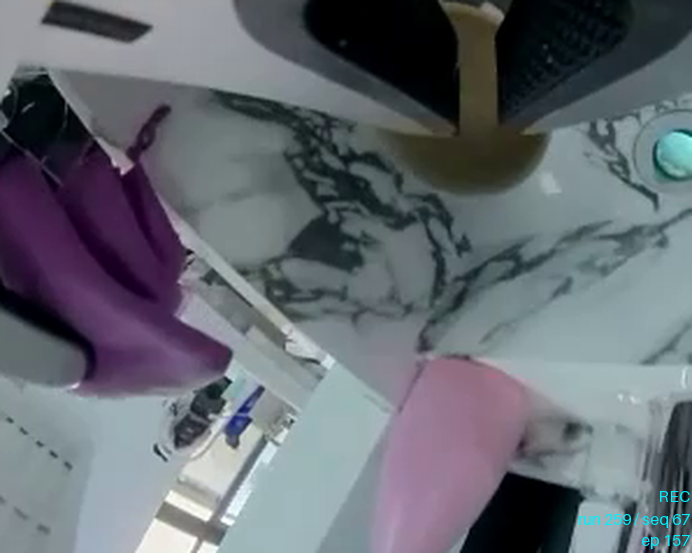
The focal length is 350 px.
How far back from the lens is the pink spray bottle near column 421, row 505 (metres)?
approx. 0.174 meters
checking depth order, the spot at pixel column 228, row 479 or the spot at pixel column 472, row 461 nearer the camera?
the spot at pixel column 472, row 461
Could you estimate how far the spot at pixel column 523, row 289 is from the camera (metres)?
approx. 0.222 meters
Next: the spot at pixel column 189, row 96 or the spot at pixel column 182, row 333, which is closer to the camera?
the spot at pixel column 182, row 333
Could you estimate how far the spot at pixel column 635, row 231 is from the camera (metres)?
approx. 0.179 meters
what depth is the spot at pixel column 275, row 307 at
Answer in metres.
approx. 0.219 meters
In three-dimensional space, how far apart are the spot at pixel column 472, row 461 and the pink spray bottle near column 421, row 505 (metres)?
approx. 0.040 meters
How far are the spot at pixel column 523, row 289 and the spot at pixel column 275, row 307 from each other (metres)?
approx. 0.165 meters
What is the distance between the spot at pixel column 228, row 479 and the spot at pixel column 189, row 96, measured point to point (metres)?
approx. 6.102 meters
